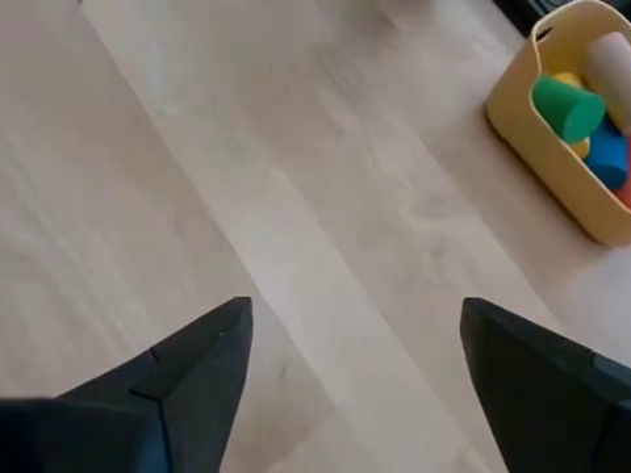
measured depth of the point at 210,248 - 0.20 m
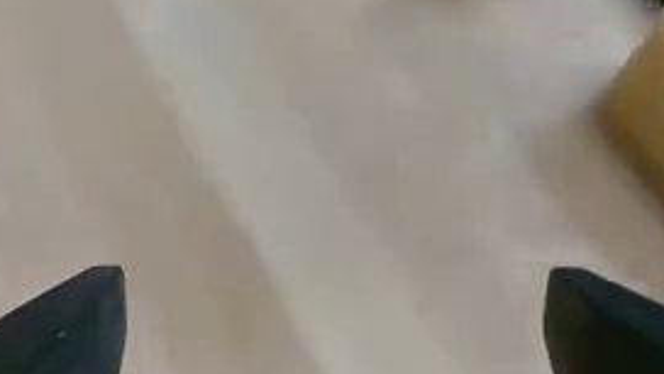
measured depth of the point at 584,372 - 0.10 m
